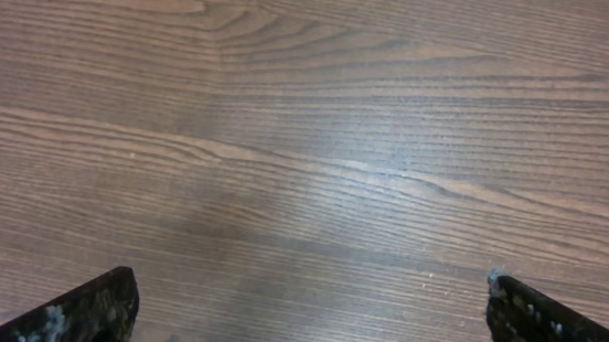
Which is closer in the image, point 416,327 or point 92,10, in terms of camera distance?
point 416,327

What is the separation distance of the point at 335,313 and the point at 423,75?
221 millimetres

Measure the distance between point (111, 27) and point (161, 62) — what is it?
0.182 feet

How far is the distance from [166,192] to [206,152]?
0.048 meters

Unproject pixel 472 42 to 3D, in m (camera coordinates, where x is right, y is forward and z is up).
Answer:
(0.155, 0.320, 0.118)

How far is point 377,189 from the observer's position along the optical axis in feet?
1.012

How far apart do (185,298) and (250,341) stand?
6.4 cm

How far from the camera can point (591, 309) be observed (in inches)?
11.84

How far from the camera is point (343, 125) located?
31.3cm

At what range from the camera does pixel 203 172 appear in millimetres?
309

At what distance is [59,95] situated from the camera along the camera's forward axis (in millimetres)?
315

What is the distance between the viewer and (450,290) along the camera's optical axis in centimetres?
30.2

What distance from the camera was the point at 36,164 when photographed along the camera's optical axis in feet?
1.016

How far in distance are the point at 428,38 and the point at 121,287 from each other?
31.7 centimetres

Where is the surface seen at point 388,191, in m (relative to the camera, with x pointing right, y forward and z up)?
(0.073, 0.308, -0.018)

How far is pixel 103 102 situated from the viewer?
12.37 inches

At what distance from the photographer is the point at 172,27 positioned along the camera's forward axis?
1.050 feet

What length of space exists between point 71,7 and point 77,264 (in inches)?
8.83

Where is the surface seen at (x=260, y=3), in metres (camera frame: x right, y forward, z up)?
(-0.039, 0.322, 0.151)
